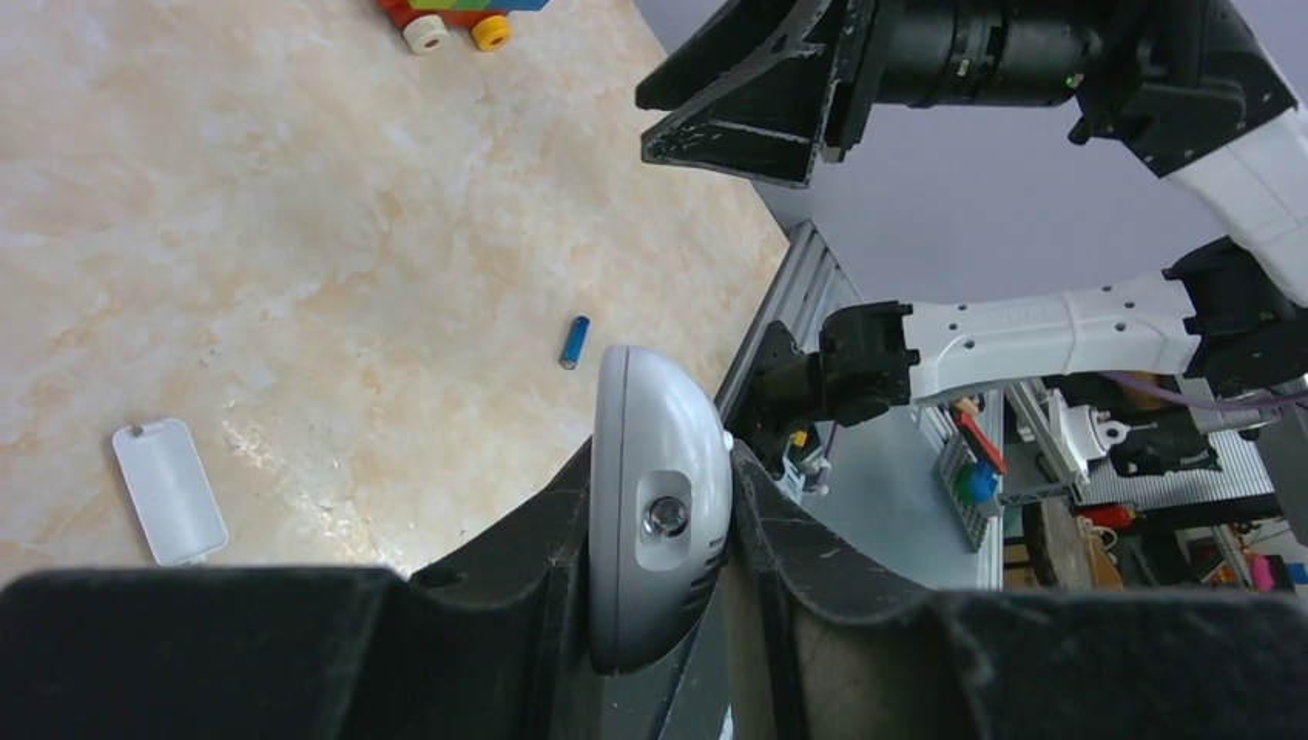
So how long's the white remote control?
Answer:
4.2 centimetres.
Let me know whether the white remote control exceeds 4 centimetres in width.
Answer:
Nope.
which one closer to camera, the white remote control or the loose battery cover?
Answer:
The white remote control.
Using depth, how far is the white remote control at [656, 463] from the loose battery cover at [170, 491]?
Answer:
28.3 centimetres.
